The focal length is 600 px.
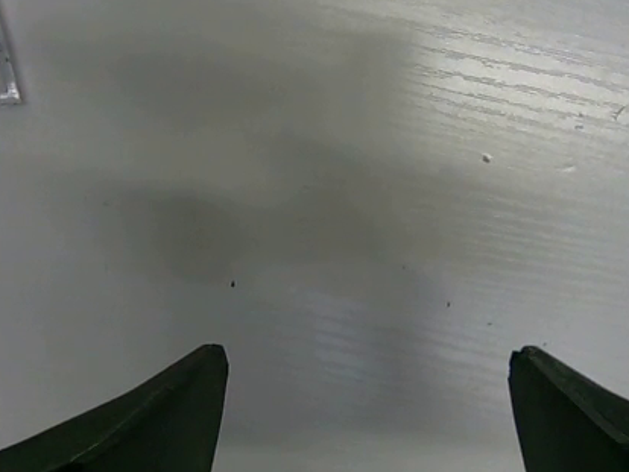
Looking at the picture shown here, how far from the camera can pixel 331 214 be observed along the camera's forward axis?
0.187 metres

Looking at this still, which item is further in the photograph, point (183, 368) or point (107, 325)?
point (107, 325)

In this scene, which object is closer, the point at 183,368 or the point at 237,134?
the point at 183,368

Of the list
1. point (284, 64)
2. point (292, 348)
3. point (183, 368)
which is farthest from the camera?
point (292, 348)

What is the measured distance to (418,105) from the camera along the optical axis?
0.580 feet

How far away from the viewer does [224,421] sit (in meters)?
0.208

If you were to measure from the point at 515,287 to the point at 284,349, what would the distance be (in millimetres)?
79

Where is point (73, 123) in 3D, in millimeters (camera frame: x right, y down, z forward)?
(-71, -33, 188)

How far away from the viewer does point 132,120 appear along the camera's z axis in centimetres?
18.6

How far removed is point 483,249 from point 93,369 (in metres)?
0.136

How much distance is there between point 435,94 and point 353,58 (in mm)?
26

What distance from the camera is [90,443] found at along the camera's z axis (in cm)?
8.8

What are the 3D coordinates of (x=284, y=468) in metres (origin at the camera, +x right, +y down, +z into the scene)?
(-0.011, 0.083, 0.211)

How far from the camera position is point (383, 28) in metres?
0.173

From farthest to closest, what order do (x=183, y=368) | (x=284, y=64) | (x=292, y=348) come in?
(x=292, y=348), (x=284, y=64), (x=183, y=368)

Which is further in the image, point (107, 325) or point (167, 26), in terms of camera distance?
point (107, 325)

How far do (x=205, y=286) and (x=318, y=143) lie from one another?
0.192 feet

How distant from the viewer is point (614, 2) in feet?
0.540

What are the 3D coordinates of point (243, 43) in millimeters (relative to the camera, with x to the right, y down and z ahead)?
(-20, -55, 177)

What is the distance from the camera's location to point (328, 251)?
19.0 cm

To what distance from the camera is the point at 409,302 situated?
192mm

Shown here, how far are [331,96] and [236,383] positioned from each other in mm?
100

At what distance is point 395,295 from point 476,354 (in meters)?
0.034
